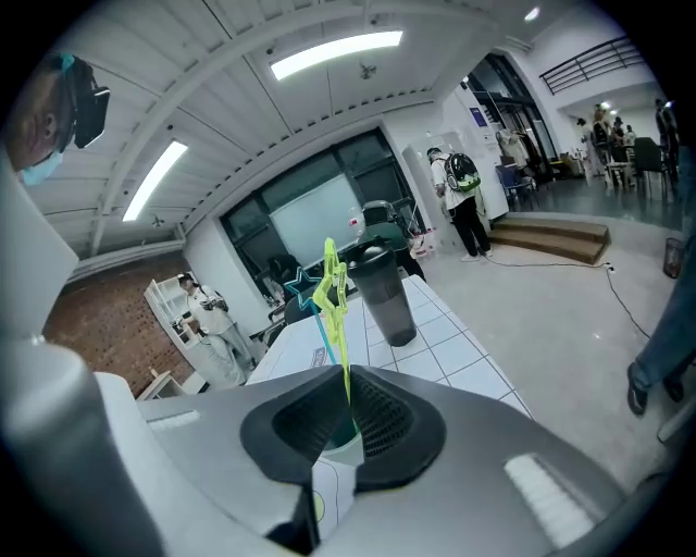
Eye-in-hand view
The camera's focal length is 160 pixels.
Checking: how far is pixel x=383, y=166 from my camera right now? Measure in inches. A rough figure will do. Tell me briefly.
The camera is separated from pixel x=383, y=166 by 105 in.
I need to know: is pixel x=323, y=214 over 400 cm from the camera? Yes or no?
No
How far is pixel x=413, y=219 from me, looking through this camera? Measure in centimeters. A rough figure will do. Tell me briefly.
The range from the camera to pixel x=413, y=219 is 292 cm.
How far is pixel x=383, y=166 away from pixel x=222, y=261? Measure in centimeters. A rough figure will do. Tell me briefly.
The vector from pixel x=383, y=166 to pixel x=222, y=261 has a length of 358 cm.
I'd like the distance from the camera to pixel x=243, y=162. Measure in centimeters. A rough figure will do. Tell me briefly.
Looking through the camera, pixel x=243, y=162 is about 208 cm away.
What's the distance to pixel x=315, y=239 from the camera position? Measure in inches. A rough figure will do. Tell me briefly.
Along the camera's viewing axis, pixel x=315, y=239 is 122 in out.
